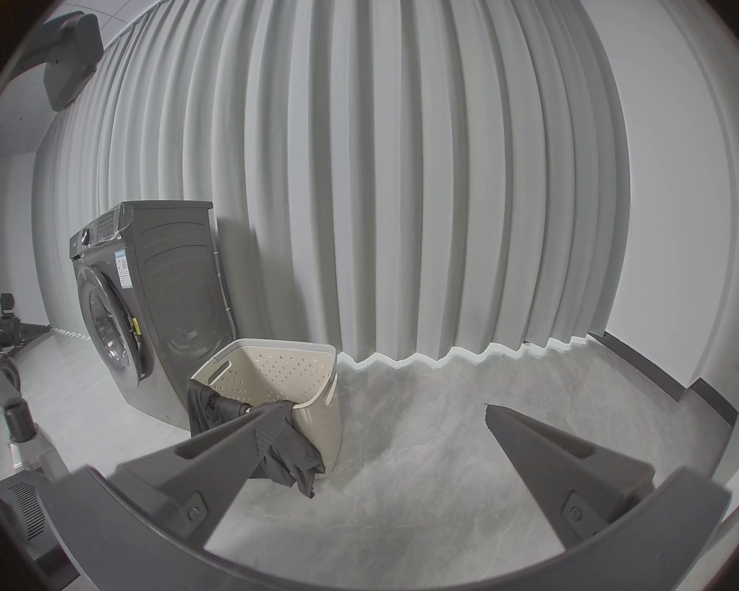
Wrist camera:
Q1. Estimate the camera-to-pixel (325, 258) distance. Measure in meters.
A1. 0.953 m

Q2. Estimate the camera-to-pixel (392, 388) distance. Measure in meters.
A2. 0.920 m

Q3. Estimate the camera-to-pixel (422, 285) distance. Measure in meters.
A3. 0.999 m

